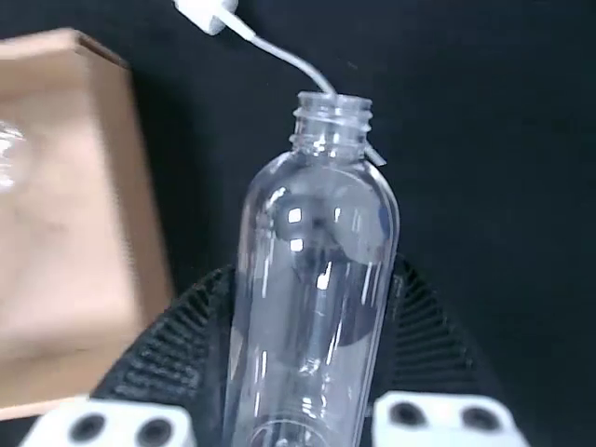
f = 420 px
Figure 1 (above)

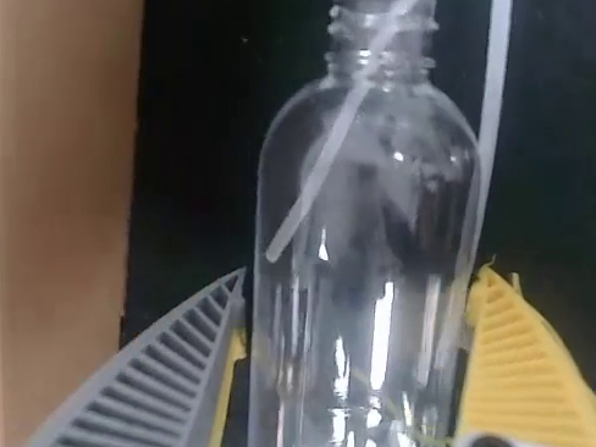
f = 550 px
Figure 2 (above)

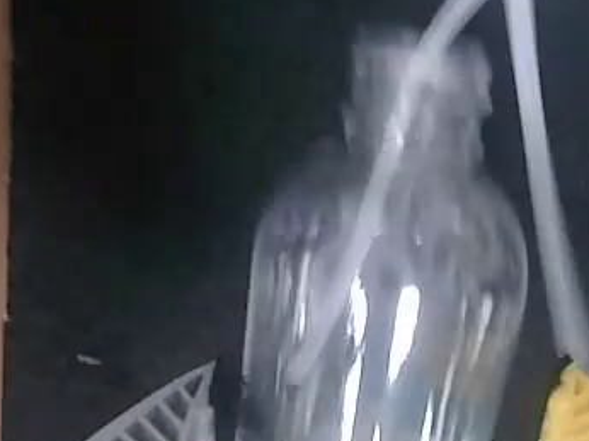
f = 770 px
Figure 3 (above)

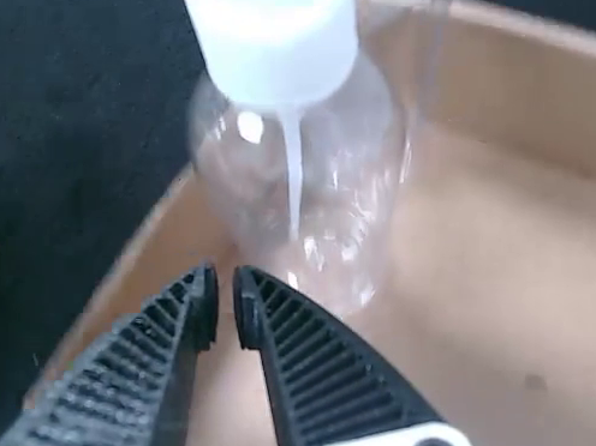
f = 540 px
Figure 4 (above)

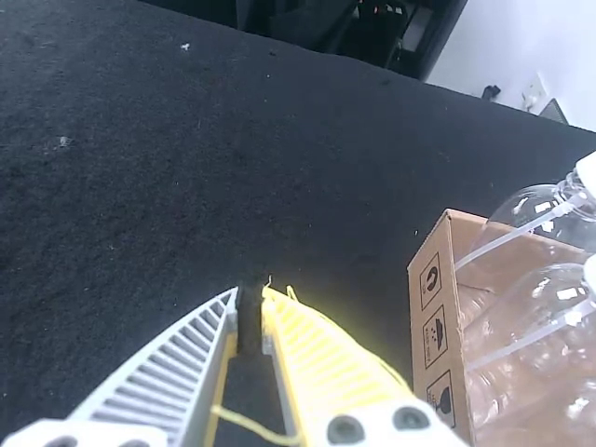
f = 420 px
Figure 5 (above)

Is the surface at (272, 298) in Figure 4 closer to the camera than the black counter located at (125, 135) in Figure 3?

Yes.

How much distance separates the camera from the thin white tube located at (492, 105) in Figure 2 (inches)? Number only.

5

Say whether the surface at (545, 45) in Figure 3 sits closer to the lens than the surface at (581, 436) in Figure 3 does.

No.

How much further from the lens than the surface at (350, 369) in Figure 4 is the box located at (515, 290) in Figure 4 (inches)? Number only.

3

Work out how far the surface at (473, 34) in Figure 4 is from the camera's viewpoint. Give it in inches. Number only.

6

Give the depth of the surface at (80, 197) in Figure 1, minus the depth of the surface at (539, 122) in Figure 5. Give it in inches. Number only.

-8

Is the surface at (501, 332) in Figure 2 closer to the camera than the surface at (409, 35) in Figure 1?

Yes.

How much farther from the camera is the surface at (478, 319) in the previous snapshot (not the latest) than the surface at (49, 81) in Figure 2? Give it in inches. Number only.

3

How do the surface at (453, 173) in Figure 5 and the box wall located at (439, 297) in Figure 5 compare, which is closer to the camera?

box wall located at (439, 297) in Figure 5

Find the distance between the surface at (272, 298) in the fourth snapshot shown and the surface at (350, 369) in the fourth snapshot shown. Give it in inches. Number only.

1

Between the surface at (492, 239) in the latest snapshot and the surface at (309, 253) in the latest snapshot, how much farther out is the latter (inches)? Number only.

3

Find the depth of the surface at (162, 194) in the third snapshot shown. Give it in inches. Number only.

6

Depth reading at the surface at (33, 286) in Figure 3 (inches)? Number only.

6

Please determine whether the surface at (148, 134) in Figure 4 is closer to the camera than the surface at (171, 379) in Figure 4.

No.

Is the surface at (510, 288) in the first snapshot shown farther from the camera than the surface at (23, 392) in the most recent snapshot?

Yes.

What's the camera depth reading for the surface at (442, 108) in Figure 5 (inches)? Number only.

16

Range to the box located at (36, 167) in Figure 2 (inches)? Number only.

4

